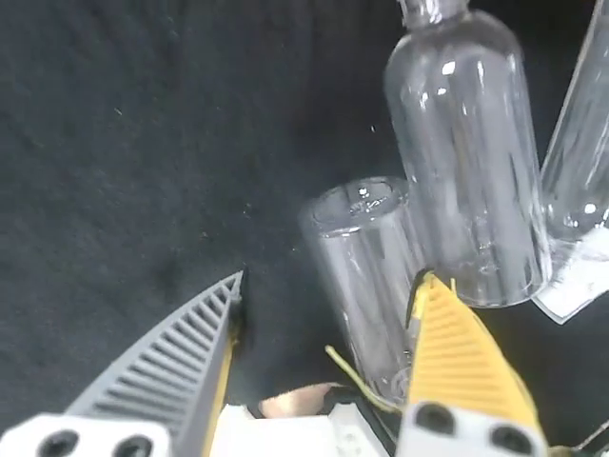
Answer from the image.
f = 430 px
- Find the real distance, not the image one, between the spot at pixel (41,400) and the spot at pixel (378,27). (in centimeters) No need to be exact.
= 23
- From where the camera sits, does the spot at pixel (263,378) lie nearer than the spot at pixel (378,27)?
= no
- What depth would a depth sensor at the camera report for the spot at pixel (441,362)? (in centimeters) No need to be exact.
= 10
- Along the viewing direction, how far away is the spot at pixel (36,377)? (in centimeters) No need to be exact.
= 21
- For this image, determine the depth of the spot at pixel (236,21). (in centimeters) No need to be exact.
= 15
